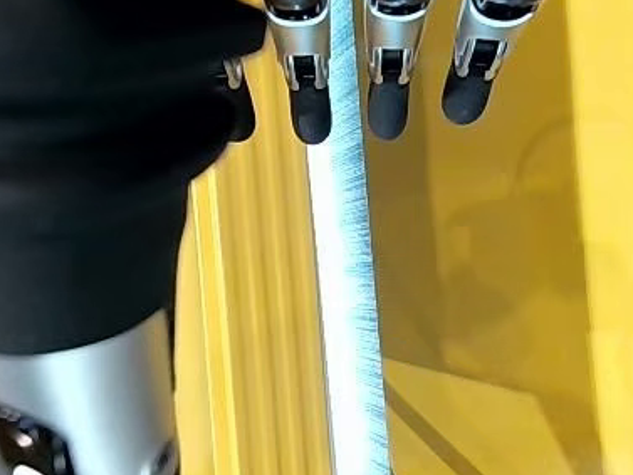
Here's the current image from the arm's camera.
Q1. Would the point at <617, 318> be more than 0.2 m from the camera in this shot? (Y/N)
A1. Y

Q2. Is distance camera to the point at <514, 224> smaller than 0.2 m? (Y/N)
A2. N

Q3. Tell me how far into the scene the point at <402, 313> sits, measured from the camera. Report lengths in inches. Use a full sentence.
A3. The camera is separated from the point at <402, 313> by 28 in.

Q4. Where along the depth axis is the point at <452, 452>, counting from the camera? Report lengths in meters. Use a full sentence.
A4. The point at <452, 452> is at a depth of 0.65 m.

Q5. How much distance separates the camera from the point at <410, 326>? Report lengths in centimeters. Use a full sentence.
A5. Looking through the camera, the point at <410, 326> is about 70 cm away.

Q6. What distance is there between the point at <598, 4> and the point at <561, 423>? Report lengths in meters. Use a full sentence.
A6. distance from the point at <598, 4> to the point at <561, 423> is roughly 0.38 m

